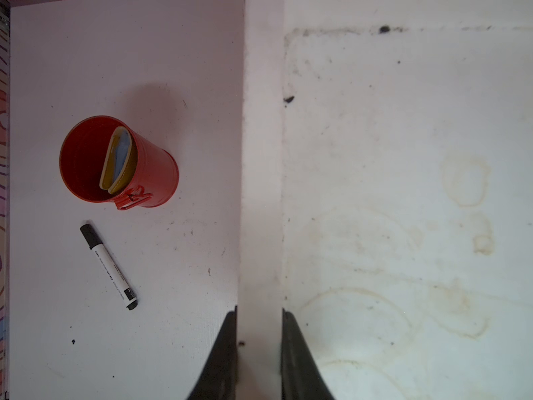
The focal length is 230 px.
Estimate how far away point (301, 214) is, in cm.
10.5
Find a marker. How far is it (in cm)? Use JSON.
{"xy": [95, 245], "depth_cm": 35.6}
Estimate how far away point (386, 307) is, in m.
0.102
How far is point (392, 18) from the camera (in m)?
0.109
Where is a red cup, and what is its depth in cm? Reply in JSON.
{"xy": [149, 190], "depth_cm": 29.1}
